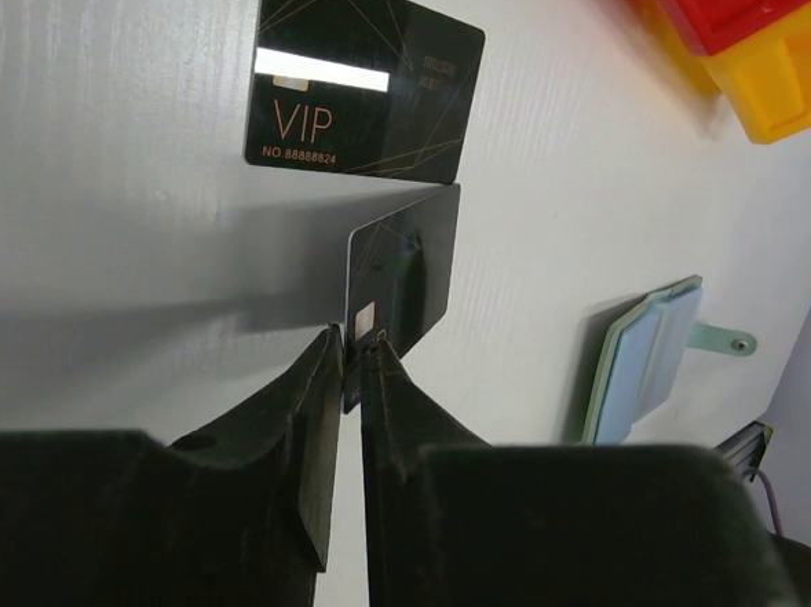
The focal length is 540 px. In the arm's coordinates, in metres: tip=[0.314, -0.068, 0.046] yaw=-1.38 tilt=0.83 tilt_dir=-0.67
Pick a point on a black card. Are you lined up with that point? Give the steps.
Black card: at (362, 90)
Spot straight below the gripper: (288, 313)
Gap right in the picture ≈ 0.029 m
Gap up in the picture ≈ 0.067 m
Picture right, in the arm's axes = (cos(yaw), sin(yaw)) = (cos(-1.38), sin(-1.38)) = (0.190, -0.982)
Picture up, in the arm's axes = (-sin(yaw), cos(yaw)) = (0.982, 0.190)
Move = gap right × picture right + gap up × picture up = 0.029 × (0.190, -0.982) + 0.067 × (0.982, 0.190) = (0.071, -0.016) m
Goal = tip + move = (0.314, -0.068) + (0.071, -0.016) = (0.385, -0.084) m
Distance to move = √(0.071² + (-0.016)²) = 0.073 m
Lined up (within 0.02 m)? 0.073 ≥ 0.02, so no
